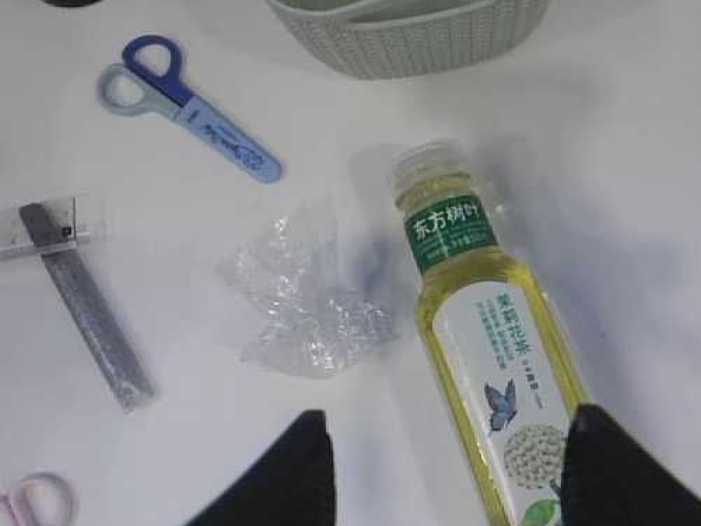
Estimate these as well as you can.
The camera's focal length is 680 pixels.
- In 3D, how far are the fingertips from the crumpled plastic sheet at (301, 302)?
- Roughly 26.3 centimeters
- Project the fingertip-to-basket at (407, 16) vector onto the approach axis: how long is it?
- Roughly 23.2 centimeters
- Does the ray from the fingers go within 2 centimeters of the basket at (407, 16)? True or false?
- False
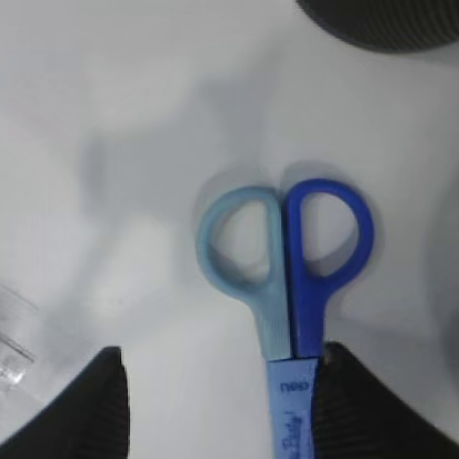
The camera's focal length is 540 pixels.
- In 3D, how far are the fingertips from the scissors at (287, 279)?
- Roughly 5.2 centimeters
